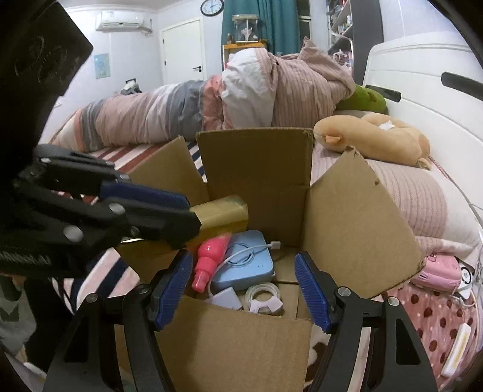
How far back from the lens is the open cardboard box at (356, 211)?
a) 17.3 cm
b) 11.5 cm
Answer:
b
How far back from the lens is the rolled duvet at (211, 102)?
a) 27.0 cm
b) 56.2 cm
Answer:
b
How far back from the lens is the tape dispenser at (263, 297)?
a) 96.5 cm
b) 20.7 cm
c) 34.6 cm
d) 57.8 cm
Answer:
b
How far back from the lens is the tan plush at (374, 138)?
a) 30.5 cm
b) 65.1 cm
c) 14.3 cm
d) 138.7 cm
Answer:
a
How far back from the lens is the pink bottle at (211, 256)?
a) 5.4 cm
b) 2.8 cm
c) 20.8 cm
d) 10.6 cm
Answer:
c
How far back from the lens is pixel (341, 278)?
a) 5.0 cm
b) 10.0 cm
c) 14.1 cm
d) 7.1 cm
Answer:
b
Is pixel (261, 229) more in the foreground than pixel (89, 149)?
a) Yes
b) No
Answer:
a
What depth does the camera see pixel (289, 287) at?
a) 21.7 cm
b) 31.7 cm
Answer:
a
